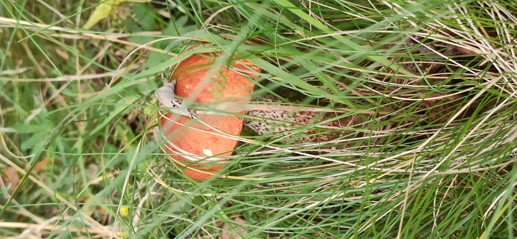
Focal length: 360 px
From where the picture was taken, the mushroom is about 0.254 metres away.
